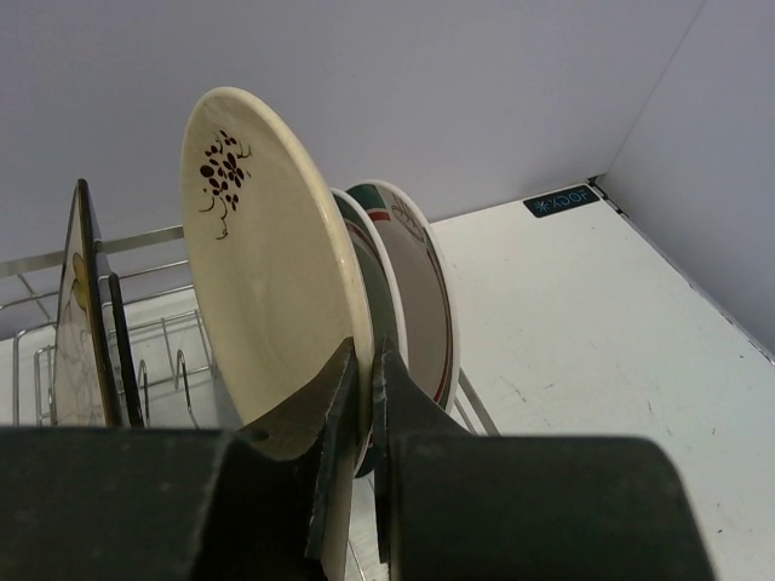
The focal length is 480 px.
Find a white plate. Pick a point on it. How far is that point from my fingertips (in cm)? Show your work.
Where the fingertips would meet: at (367, 350), depth ≈ 14.9 cm
White plate: at (405, 230), depth ≈ 31.7 cm
Ahead = object depth − fingertip depth = 31.7 − 14.9 = 16.8 cm
Right of the fingertips ≈ 1.8 cm
Down from the fingertips ≈ -6.1 cm
Distance = √(ahead² + right² + down²) = √(16.8² + 1.8² + (-6.1)²) = 18.0 cm
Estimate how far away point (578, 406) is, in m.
0.445
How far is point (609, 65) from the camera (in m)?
0.514
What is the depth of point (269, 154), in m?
0.168
